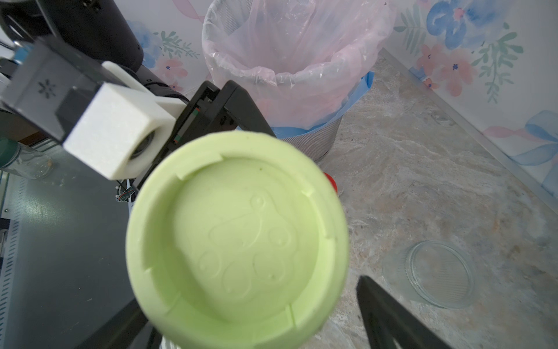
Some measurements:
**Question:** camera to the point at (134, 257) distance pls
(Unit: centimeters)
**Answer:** It's roughly 6 cm from the lens.

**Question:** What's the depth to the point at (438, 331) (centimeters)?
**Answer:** Around 34 cm.

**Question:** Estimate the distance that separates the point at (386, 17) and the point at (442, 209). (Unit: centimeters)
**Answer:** They're about 37 cm apart.

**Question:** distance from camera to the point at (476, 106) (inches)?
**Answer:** Its depth is about 18 in.

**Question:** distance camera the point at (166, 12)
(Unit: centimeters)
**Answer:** Around 53 cm.

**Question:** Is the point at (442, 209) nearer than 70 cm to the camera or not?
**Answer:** yep

